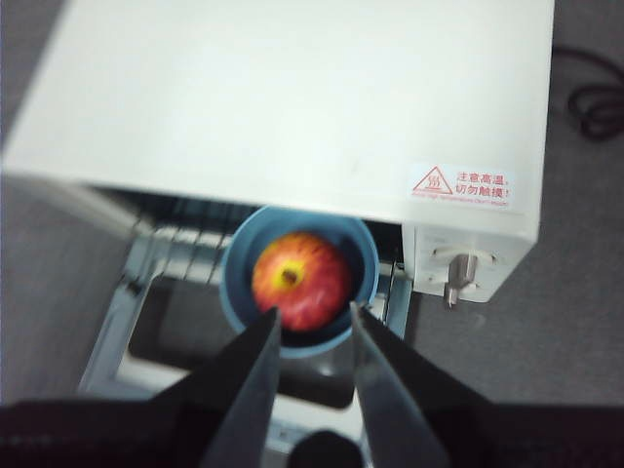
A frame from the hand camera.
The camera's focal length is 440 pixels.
remaining stroke from the fingertips to the blue bowl seen at [239, 278]	18.7 cm.
the blue bowl seen at [239, 278] lateral position vs fingertips	Left by 6.1 cm.
lateral move to align with the apple seen at [300, 281]	Left by 1.3 cm.
the apple seen at [300, 281] ahead of fingertips along the gripper's axis	15.7 cm.
